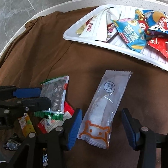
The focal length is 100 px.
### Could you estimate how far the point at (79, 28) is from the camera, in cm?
20.7

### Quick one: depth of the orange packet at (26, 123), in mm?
160

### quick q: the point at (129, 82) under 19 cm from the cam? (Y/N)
Y.

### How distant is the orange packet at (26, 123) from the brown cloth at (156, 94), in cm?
23.5

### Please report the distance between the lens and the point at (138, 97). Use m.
0.118

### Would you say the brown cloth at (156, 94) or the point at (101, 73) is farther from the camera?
point at (101, 73)

